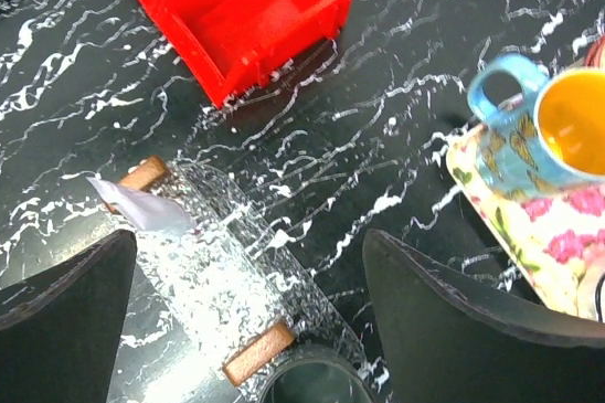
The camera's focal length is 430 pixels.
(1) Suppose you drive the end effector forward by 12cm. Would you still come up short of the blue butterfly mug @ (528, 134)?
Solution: Yep.
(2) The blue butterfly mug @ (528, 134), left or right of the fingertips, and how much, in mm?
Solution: Right 207mm.
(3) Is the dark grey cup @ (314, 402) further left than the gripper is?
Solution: Nope.
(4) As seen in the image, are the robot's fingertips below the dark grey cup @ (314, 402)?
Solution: Nope.
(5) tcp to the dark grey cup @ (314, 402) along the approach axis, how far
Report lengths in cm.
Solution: 1.9cm.
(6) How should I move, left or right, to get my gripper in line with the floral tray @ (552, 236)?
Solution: Right.
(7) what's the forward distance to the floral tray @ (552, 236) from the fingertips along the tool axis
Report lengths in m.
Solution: 0.142m.
